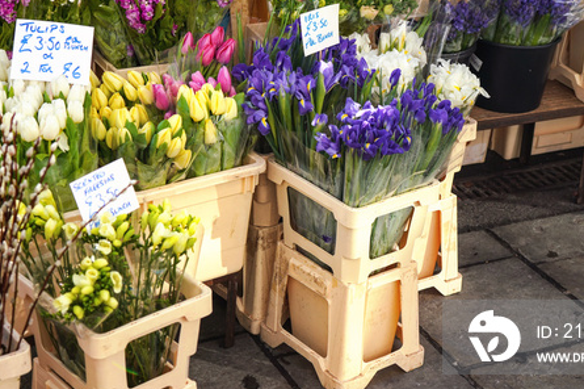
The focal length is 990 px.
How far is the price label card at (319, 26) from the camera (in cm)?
269.7
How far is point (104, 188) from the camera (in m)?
2.160
